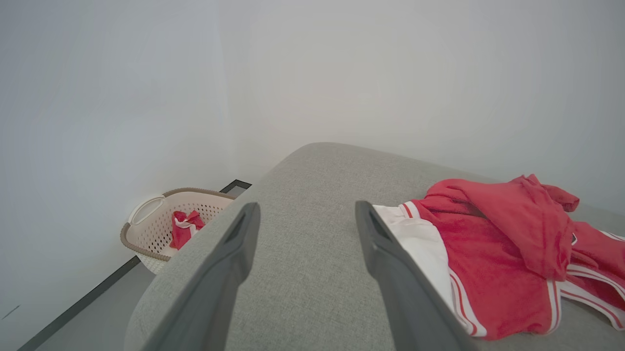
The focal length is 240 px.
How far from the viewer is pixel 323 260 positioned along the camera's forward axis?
0.26m

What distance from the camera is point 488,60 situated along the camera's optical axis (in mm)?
481

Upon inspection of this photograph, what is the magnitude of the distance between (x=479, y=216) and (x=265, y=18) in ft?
2.05

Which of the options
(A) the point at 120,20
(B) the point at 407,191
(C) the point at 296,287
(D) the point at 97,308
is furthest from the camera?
(D) the point at 97,308

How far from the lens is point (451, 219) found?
0.28 meters

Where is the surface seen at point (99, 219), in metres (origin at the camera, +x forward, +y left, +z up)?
(0.530, 0.483, -0.118)

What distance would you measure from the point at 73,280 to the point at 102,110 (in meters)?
0.39

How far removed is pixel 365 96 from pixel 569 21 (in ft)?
1.32

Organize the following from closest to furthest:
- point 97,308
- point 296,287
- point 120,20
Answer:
1. point 296,287
2. point 120,20
3. point 97,308

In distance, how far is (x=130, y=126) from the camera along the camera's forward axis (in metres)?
0.54

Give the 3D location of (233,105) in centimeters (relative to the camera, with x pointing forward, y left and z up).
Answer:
(77.4, 25.2, 20.3)

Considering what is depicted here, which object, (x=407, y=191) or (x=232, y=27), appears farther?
(x=232, y=27)

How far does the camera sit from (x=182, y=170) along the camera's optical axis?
0.72 m

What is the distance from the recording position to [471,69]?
499mm

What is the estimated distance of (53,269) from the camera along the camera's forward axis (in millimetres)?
466

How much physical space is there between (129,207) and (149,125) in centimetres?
21.5

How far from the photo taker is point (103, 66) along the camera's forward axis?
0.45 metres

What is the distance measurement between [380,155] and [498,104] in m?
0.31

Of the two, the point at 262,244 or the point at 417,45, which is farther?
the point at 417,45

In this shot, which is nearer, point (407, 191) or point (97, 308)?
point (407, 191)

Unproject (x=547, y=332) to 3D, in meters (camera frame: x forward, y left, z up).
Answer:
(0.192, -0.204, -0.143)

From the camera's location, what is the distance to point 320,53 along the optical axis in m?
0.59

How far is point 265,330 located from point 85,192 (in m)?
0.52
